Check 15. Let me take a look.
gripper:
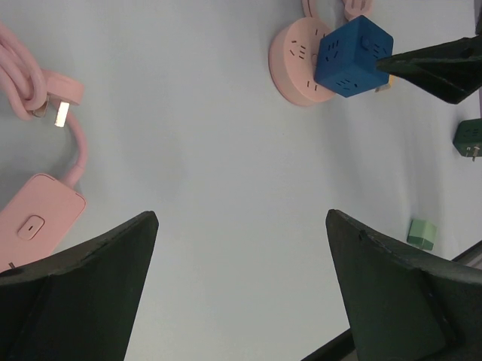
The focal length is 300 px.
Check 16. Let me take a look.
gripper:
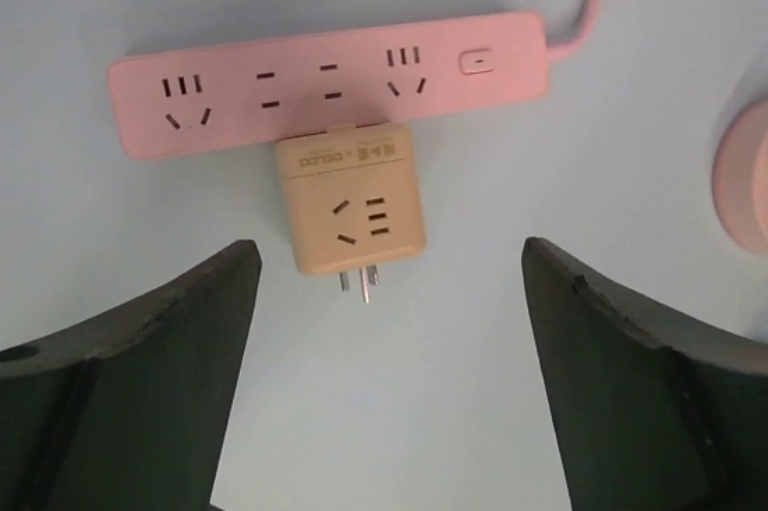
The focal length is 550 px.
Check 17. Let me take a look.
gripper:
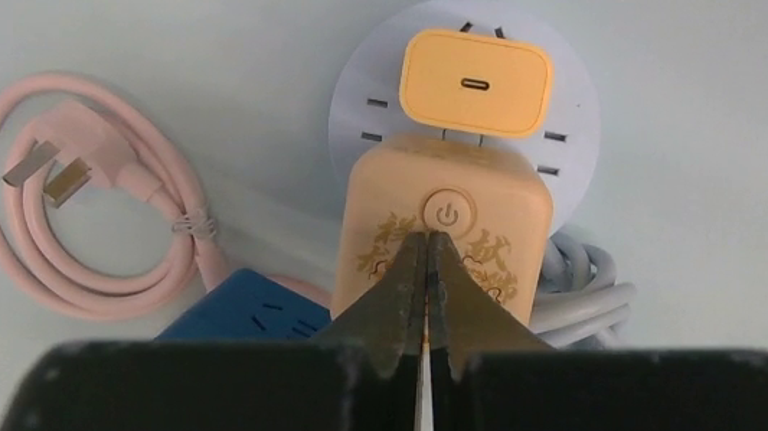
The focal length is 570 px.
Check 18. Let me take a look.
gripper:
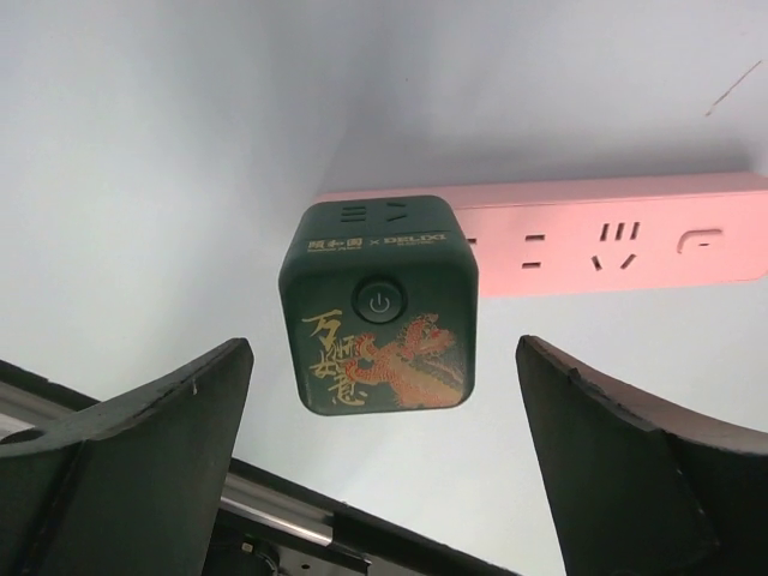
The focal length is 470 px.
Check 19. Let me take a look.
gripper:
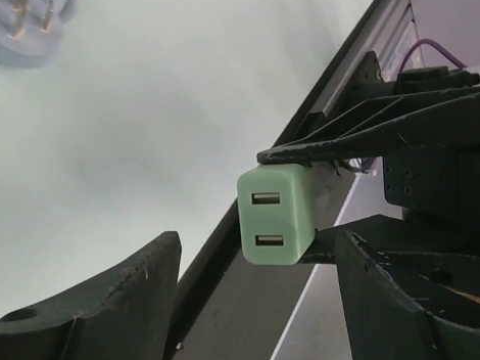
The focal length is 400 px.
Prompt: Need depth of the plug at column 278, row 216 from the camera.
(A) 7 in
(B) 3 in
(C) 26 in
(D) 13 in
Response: (A)

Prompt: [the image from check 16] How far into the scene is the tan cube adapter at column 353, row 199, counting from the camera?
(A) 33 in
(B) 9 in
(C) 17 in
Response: (B)

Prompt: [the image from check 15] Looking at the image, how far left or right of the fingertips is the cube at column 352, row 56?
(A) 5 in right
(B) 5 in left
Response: (A)

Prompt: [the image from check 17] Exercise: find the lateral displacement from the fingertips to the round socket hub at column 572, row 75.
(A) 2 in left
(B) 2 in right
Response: (B)

